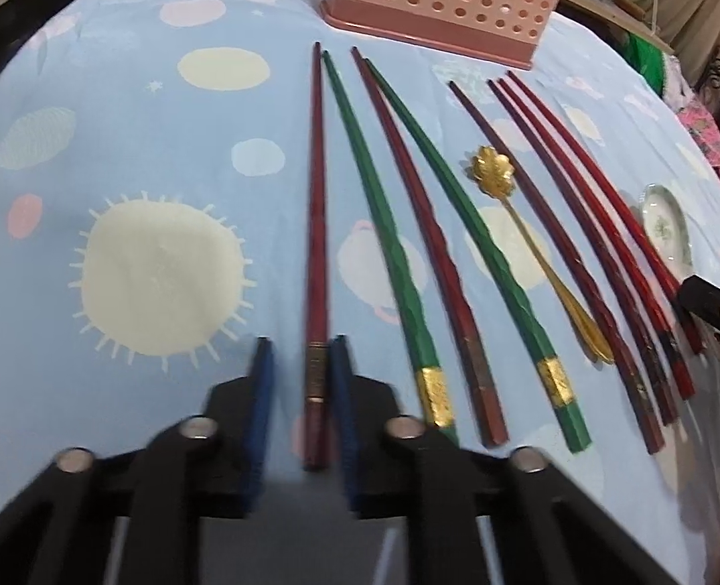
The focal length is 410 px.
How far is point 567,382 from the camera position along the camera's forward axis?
0.14 metres

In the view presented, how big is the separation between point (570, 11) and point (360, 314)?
89.2 cm

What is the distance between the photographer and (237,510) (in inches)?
2.54

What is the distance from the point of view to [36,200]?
0.422 ft

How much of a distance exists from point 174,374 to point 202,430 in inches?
1.94

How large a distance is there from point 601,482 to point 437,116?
200 mm

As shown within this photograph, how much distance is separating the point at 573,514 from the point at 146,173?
0.18 meters

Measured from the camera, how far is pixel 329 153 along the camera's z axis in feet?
0.59

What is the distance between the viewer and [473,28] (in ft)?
0.85

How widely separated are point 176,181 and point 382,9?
20.2 centimetres

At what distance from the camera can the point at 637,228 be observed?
211mm

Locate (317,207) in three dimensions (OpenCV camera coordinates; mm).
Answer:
(-17, -34, 161)

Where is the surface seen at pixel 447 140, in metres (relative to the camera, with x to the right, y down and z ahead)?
(0.048, -0.079, 0.205)

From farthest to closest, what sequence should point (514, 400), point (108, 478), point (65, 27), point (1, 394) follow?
point (65, 27), point (514, 400), point (1, 394), point (108, 478)

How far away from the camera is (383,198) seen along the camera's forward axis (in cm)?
16.9

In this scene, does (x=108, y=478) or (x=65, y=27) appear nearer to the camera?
(x=108, y=478)

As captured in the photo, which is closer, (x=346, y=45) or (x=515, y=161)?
(x=515, y=161)

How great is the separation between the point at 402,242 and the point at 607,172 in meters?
0.18

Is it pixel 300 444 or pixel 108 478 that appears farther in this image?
pixel 300 444

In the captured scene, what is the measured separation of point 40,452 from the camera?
0.09 metres

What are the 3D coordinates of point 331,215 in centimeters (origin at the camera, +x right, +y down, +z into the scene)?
(-1.1, -3.0, 16.1)

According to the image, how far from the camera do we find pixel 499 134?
0.22m

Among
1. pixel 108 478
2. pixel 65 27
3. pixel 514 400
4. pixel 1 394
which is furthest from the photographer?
pixel 65 27
